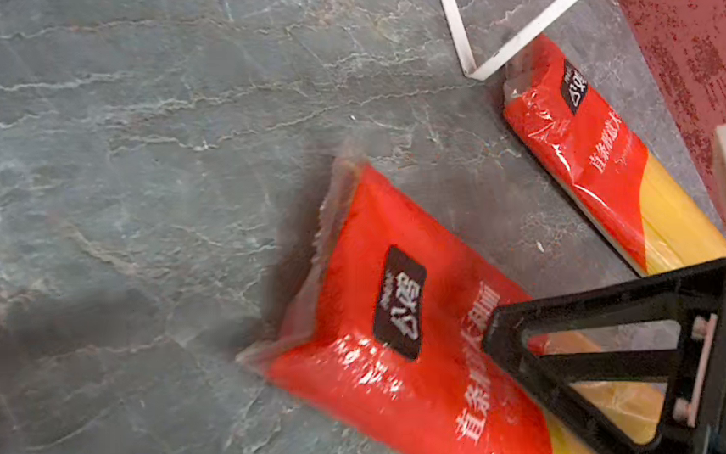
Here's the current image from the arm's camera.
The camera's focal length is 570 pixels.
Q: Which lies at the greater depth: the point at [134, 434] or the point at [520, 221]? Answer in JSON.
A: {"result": "point at [520, 221]"}
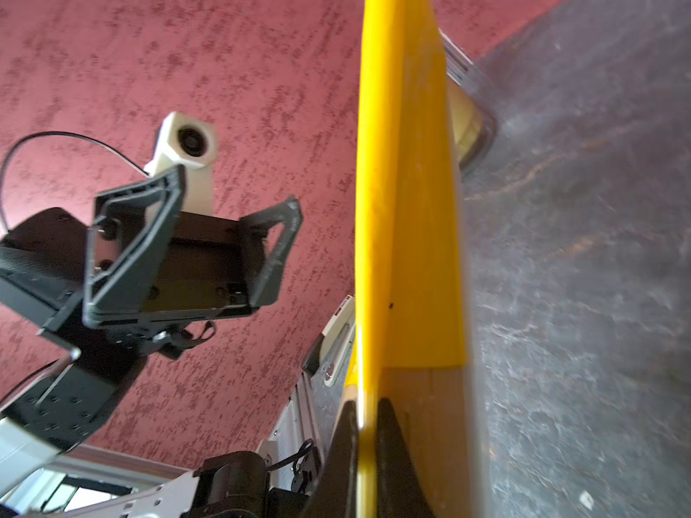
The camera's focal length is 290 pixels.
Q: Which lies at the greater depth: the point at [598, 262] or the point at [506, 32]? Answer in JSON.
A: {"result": "point at [506, 32]"}
